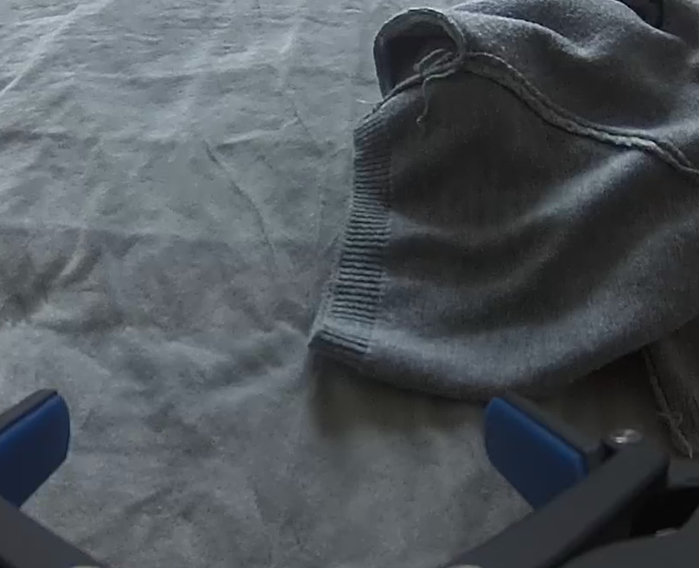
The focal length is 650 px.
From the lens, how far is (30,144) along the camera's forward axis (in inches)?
11.67

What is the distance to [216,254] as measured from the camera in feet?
0.861

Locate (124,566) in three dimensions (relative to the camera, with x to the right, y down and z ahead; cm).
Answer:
(-7.2, 9.5, 19.0)

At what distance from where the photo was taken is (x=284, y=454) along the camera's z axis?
217 millimetres

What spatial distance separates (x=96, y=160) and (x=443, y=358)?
0.189m

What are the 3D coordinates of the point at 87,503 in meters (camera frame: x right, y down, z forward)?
(-0.088, 0.078, 0.201)

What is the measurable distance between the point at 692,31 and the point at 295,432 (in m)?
0.254

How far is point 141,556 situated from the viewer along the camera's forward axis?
193 millimetres

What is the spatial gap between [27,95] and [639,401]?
1.114ft

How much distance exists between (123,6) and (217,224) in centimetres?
20.8

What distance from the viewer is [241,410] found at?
0.225 m

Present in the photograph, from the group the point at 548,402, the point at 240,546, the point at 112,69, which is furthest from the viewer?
the point at 112,69

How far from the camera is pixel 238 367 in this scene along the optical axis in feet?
0.772

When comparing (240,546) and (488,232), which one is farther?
(488,232)

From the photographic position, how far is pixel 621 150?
0.242m

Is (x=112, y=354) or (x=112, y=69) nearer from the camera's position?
(x=112, y=354)

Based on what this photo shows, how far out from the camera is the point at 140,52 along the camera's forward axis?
34.6 centimetres

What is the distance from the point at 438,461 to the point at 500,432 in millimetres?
79

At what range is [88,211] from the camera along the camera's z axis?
10.75 inches

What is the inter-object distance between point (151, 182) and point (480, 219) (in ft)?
0.487

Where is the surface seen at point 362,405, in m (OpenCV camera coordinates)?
(0.005, 0.043, 0.227)

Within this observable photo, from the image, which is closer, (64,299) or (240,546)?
(240,546)

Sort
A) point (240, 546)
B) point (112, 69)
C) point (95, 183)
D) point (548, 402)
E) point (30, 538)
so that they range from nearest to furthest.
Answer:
point (30, 538) → point (240, 546) → point (548, 402) → point (95, 183) → point (112, 69)
